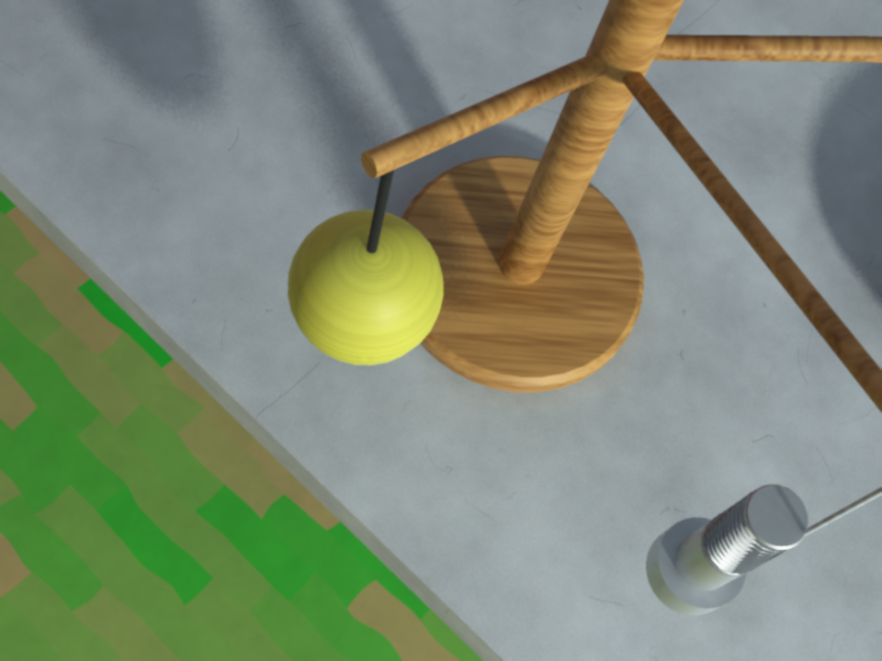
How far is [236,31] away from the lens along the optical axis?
581 mm

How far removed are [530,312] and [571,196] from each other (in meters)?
0.081

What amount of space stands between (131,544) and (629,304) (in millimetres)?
894

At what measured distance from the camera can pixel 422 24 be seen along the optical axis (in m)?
0.599

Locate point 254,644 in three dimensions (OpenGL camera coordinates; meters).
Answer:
(-0.198, -0.334, -1.266)

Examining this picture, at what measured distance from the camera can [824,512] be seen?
527 millimetres

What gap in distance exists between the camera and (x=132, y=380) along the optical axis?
1.360m

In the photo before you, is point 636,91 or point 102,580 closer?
point 636,91

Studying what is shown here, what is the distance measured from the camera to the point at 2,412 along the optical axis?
1.323 metres

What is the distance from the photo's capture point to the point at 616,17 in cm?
36.8

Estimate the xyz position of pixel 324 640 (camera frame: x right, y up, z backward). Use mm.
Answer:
(-125, -333, -1278)

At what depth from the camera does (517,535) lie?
19.77 inches

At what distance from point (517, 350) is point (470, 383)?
26 mm

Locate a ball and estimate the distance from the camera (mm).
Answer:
[365,288], 406 mm

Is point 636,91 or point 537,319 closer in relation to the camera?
point 636,91

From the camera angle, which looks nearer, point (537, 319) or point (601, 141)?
point (601, 141)

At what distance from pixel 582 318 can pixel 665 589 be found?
0.532 feet

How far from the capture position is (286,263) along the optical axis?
21.10 inches
